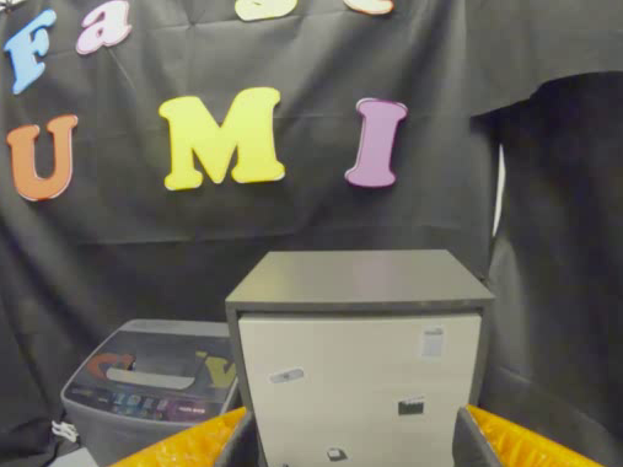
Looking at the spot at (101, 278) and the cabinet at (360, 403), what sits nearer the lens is the cabinet at (360, 403).
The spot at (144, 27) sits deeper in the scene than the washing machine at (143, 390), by 33.6 cm.
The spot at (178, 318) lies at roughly 121.1 cm from the camera.
